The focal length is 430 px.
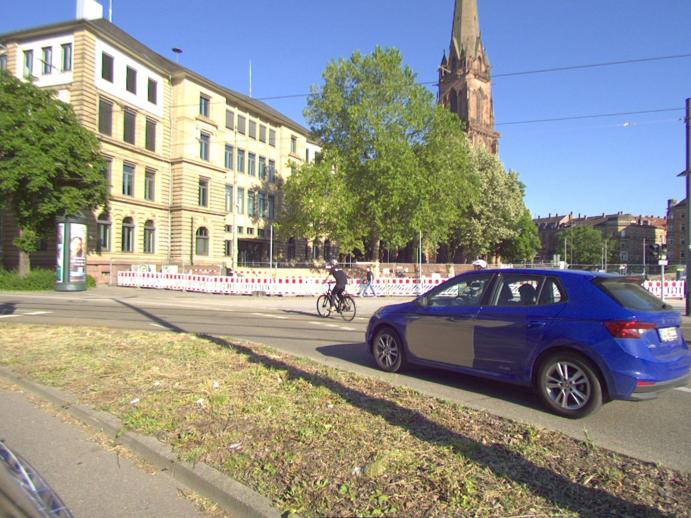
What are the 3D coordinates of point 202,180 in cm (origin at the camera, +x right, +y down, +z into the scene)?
(-1428, -769, 4381)

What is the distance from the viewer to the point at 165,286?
94.9ft

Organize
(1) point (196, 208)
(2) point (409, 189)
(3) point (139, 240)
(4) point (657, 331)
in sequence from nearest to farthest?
(4) point (657, 331) → (2) point (409, 189) → (3) point (139, 240) → (1) point (196, 208)

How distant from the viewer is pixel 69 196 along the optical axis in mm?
26284

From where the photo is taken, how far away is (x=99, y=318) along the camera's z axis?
1319 centimetres

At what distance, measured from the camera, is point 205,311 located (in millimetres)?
15753

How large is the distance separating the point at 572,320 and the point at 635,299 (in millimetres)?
556

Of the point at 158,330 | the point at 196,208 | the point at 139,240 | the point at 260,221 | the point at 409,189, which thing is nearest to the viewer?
the point at 158,330

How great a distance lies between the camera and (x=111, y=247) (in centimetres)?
3639

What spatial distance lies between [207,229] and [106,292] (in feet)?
57.8

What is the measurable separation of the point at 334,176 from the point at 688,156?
25.8 m

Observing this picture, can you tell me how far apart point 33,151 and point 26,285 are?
305 inches

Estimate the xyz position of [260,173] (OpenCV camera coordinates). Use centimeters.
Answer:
(-1016, -999, 5226)

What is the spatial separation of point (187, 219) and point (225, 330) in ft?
111

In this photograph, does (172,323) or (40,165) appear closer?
(172,323)

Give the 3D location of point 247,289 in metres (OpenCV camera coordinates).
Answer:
(-7.21, 2.19, 32.36)

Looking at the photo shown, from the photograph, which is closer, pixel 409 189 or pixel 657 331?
pixel 657 331

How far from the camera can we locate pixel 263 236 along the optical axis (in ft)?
173

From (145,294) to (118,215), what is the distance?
13115mm

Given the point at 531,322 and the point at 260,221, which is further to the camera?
the point at 260,221

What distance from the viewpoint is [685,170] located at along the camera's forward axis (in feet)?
47.4

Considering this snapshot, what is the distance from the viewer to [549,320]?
4219mm

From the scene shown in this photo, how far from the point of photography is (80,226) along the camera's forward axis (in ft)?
88.4
